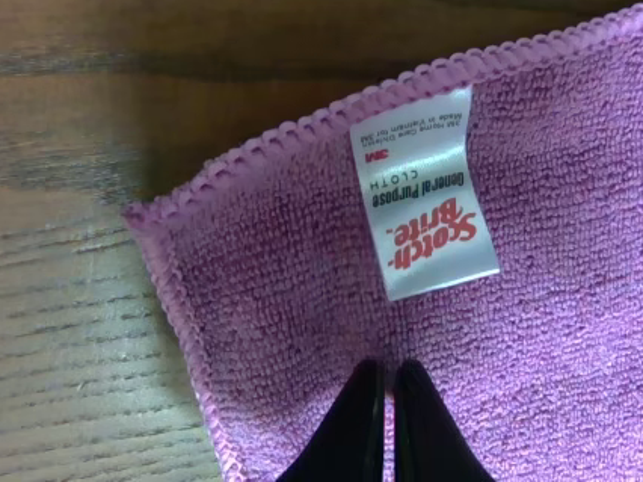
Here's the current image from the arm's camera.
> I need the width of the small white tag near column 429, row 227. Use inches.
I'd put it at 0.8in.
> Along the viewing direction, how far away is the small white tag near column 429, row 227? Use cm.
About 9.3cm.
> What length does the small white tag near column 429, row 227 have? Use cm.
3.6cm.
